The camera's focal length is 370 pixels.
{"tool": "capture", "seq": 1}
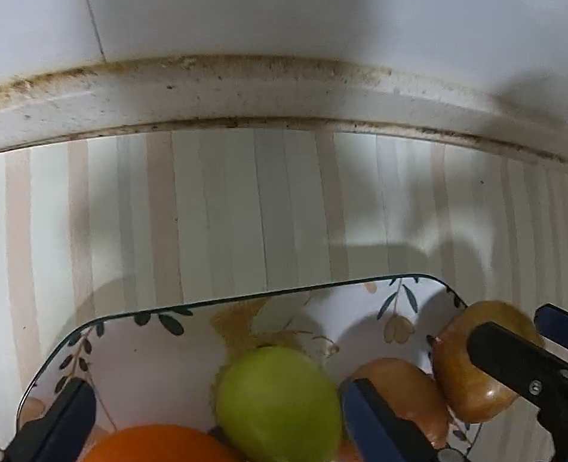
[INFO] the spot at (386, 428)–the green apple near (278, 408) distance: 57 mm
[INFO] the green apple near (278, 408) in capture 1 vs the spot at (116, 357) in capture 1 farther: the spot at (116, 357) in capture 1
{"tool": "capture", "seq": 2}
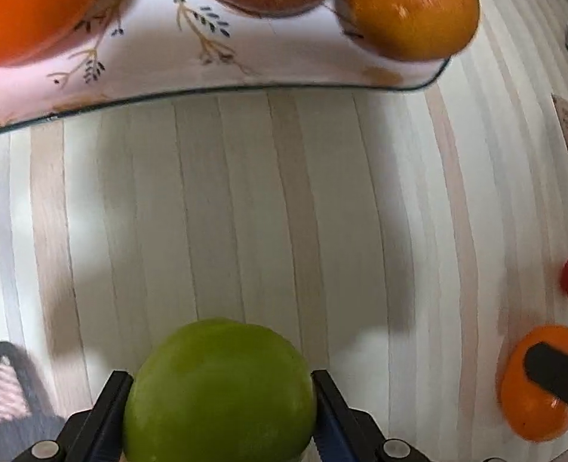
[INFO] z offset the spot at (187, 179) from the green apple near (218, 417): 56 mm
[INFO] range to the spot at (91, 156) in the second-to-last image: 175 mm
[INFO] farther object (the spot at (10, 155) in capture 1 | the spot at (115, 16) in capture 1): the spot at (10, 155) in capture 1
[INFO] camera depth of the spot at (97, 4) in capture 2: 122 mm
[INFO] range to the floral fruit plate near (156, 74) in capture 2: 121 mm
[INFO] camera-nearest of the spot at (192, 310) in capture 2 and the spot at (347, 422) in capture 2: the spot at (347, 422) in capture 2
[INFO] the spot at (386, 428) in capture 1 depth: 83 mm
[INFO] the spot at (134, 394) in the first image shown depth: 157 mm
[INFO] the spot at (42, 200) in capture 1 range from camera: 164 mm
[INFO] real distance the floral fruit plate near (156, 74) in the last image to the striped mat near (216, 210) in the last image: 57 mm
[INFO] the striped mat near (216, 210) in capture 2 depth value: 133 mm
